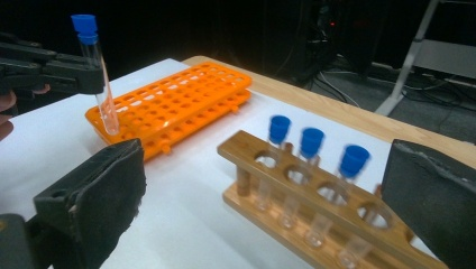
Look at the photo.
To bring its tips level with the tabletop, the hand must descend 0.158 meters.
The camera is 0.236 meters above the tabletop.
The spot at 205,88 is 0.048 meters above the tabletop.
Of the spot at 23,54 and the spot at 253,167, the spot at 253,167 is lower.
